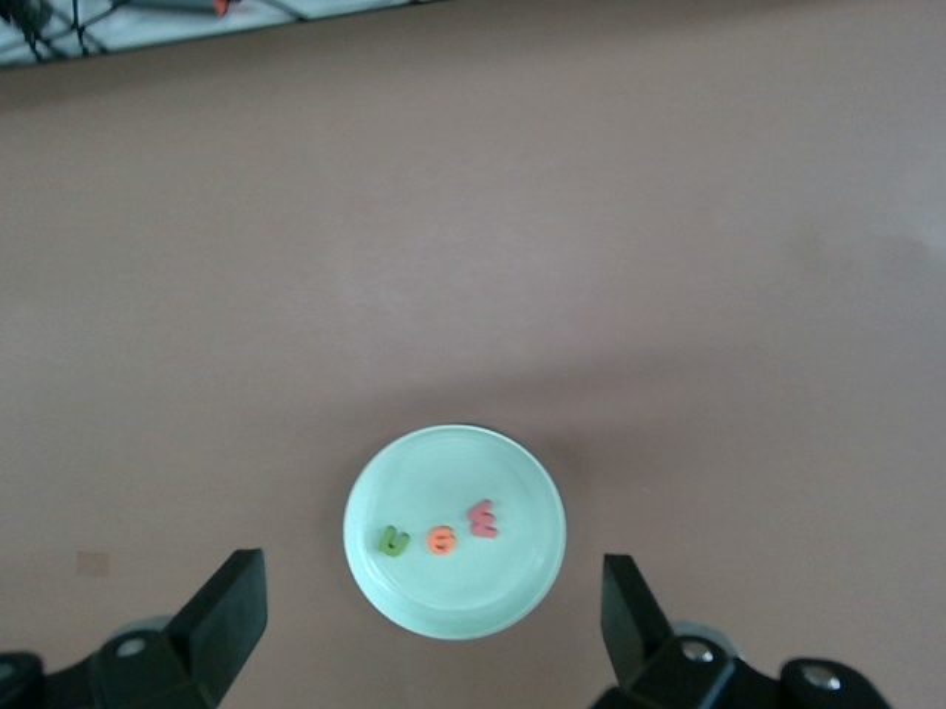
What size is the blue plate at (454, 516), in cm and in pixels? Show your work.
Real size ≈ 19.9 cm
Edge pixels: (345, 532), (565, 532)
Apparent size = 565 - 345 = 220 px
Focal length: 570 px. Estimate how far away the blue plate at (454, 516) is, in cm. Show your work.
Distance = focal length × real size / apparent size = 570 × 19.9 / 220 = 51.6 cm
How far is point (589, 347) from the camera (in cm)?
53.0
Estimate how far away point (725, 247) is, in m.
0.525
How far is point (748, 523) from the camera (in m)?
0.540
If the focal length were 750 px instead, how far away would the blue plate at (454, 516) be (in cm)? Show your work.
Distance = focal length × real size / apparent size = 750 × 19.9 / 220 = 67.8 cm
